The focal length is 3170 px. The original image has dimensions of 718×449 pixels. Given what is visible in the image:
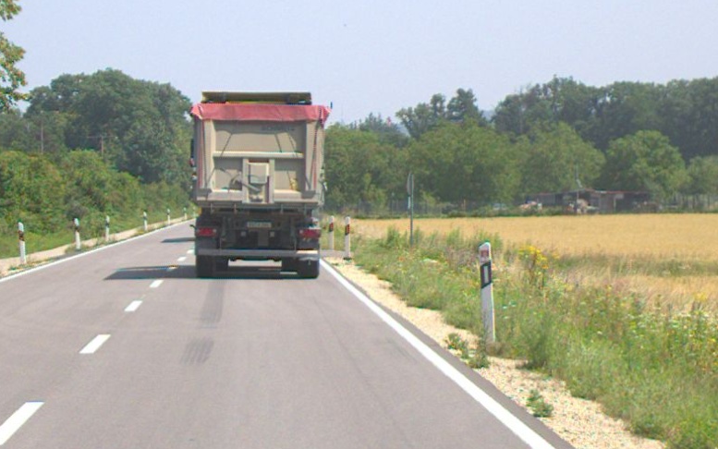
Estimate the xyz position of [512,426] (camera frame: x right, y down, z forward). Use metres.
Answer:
(1.05, 1.38, 21.80)

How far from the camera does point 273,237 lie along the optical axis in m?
66.3

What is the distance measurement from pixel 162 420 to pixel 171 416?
274 mm

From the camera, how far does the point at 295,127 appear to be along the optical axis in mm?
60876

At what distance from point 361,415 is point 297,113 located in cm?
3859

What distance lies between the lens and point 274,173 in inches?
2382

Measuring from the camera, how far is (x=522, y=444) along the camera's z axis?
2018 cm

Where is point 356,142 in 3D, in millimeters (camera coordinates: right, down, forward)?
(-55, -1552, 60915)

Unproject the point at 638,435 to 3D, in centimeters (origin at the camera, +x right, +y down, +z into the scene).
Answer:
(191, 143, 2170)

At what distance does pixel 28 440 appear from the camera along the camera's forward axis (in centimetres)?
2001

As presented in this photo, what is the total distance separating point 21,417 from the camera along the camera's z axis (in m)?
22.1

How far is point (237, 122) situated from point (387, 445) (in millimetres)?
41201

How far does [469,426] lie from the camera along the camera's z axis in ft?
71.2

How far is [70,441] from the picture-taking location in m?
19.9

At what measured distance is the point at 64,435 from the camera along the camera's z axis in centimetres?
2023
